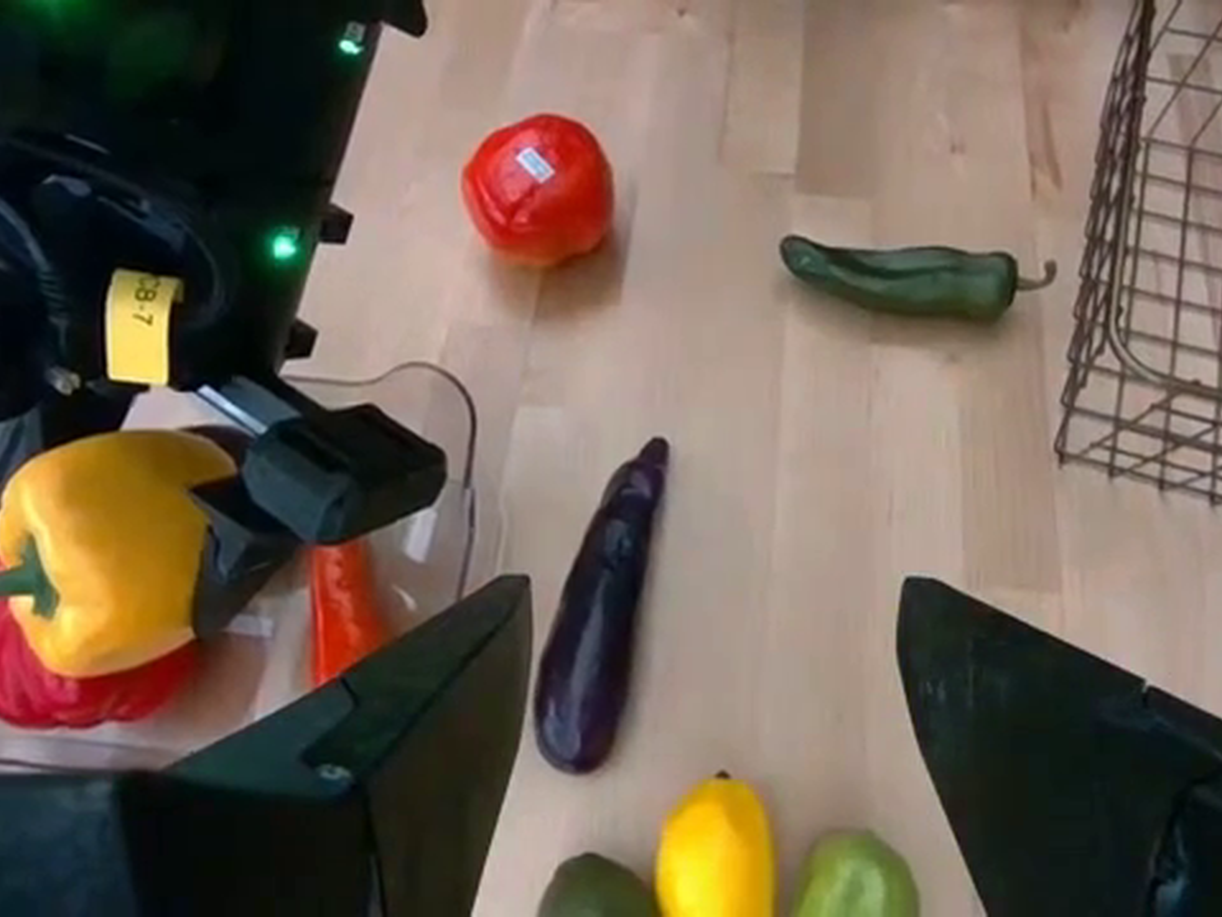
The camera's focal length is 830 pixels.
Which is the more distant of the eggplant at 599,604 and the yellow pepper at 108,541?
the eggplant
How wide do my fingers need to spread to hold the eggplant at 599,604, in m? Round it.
0.03 m
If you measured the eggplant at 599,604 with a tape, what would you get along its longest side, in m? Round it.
0.14 m
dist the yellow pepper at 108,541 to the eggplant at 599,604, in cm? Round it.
19 cm
